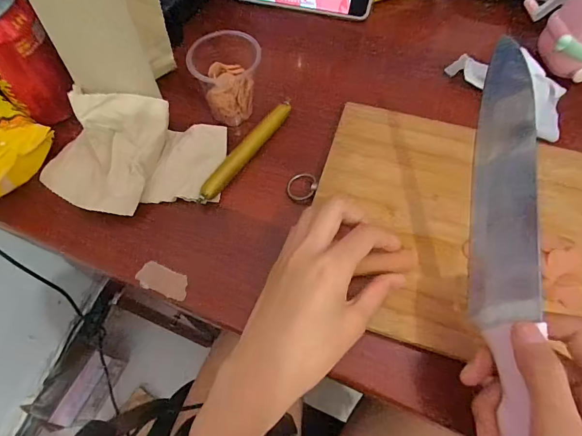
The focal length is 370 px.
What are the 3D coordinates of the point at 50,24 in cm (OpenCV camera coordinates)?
(-17.6, -14.2, 25.5)

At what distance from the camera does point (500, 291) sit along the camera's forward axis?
234mm

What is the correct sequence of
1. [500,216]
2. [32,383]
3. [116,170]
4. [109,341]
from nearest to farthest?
1. [500,216]
2. [116,170]
3. [32,383]
4. [109,341]

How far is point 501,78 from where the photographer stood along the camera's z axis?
0.243 meters

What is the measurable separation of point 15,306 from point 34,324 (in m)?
0.088

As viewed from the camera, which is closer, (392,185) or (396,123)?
(392,185)

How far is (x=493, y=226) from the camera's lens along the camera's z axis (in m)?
0.242

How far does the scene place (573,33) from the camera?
0.374 m

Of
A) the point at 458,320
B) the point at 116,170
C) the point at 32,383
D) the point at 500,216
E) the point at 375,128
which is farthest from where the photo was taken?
the point at 32,383

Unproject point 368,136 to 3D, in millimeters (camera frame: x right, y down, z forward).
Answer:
(71, -76, 354)

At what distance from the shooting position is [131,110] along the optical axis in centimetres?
31.6

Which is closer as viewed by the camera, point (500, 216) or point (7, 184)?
point (500, 216)

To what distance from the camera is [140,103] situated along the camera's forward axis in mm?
319

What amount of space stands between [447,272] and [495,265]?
2.21 inches

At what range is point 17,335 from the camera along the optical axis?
739 mm

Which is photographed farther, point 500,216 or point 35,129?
point 35,129

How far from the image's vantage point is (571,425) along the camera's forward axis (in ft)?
0.605

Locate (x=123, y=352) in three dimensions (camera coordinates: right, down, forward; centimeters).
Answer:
(-45.1, 36.3, 95.7)

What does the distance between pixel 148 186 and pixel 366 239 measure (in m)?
0.195

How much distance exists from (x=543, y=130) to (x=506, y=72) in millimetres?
164

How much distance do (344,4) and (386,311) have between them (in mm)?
346

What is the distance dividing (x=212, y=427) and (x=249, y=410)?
0.027 metres

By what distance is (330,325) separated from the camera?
0.749ft
